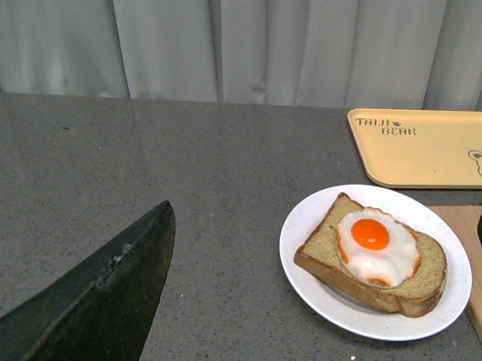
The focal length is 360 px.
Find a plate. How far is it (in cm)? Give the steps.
Pixel: (342, 310)
Edges: (286, 218), (464, 307)
Apparent size = sqrt((464 - 286)**2 + (307 - 218)**2) = 199 px
True size ~ 19.8 cm
Depth = focal length * true size / apparent size = 360 * 19.8 / 199 = 35.8 cm
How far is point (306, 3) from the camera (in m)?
0.626
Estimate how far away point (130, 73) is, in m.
0.703
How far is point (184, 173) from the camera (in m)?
0.533
